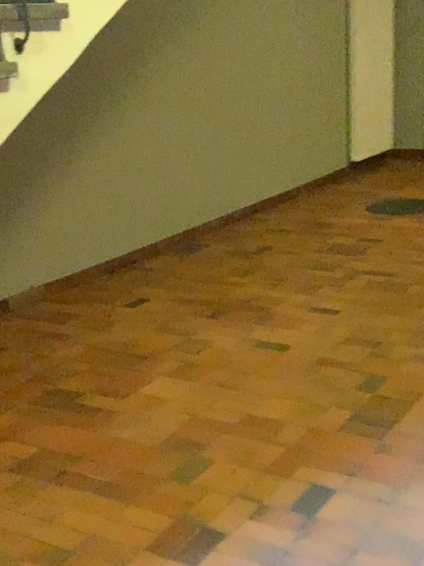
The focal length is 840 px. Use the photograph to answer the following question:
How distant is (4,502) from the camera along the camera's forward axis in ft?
9.93

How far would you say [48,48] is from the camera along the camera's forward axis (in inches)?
118

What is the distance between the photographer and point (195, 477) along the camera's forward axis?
122 inches

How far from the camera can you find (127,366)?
4222 mm

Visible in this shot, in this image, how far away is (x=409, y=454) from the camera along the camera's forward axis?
3.14 meters

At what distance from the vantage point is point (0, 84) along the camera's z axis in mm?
2792

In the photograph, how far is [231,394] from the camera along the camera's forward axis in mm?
3795

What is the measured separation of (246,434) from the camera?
3408mm

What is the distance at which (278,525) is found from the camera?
9.02ft

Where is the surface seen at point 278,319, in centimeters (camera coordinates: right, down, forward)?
(37, 20, 471)

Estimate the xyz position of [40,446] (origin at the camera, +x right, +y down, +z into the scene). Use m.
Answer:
(-0.70, 0.67, 3.44)
